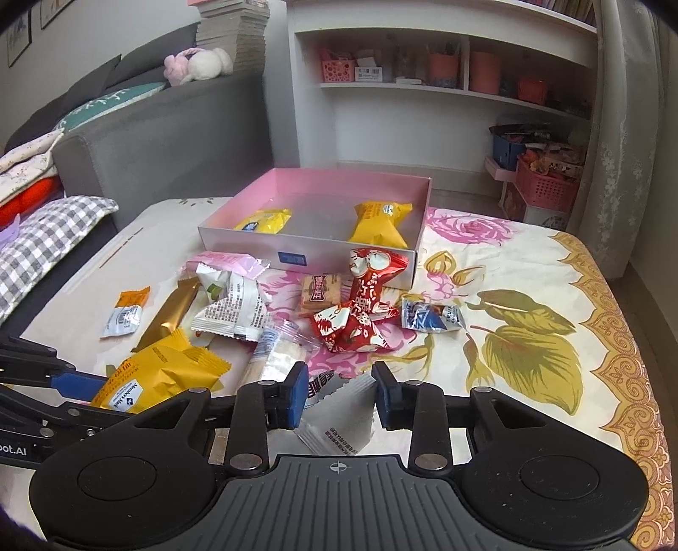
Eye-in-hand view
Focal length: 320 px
Need depth of the white snack bag at (339,418) from the camera. Use cm.
=> 11.0 centimetres
between the spot at pixel (568,212) and the spot at pixel (428,460) which is further from camera
=> The spot at pixel (568,212)
Please determine how far apart the spot at pixel (450,322) and the white snack bag at (339,418) are. Use cm.
=> 17.3 centimetres
What is the distance between the camera and the spot at pixel (260,357)? Use cm.
=> 22.2 centimetres
Q: distance between the spot at pixel (260,357) and the spot at pixel (503,413)? Use cm.
=> 18.1 centimetres
For the spot at pixel (110,175) and the spot at pixel (314,281), whose distance to the camera is larger?
=> The spot at pixel (110,175)
Please report the distance between the lens and the spot at pixel (503,413). Use cm.
=> 7.4 centimetres
